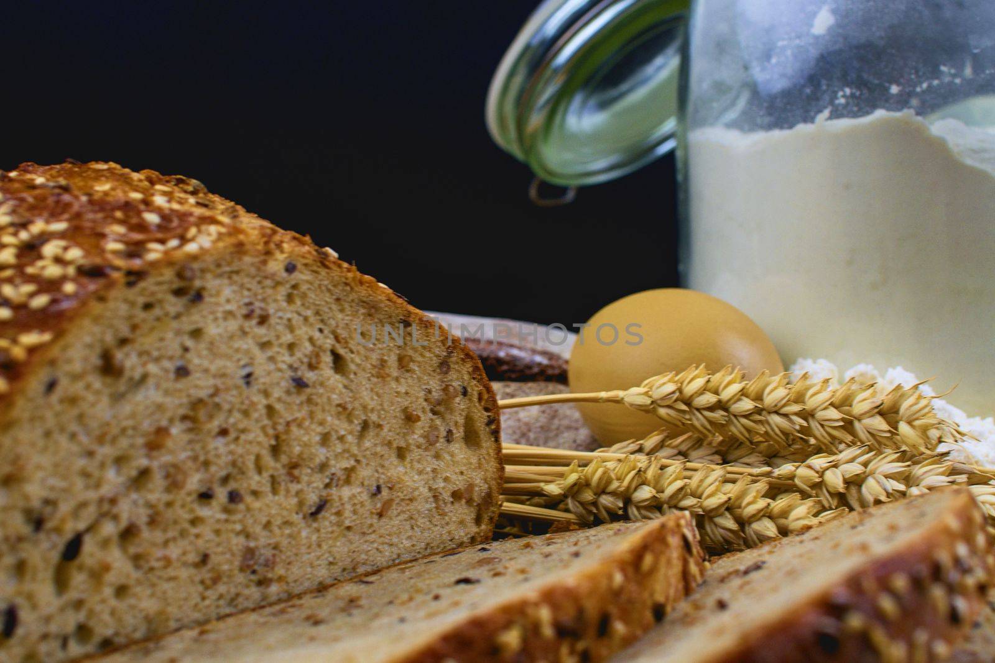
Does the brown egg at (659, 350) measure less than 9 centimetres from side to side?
Yes.

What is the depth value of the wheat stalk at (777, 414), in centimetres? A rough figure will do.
25 centimetres.

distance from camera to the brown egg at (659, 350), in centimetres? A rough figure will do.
29 centimetres.

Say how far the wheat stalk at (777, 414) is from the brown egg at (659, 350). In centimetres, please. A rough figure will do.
5 centimetres.

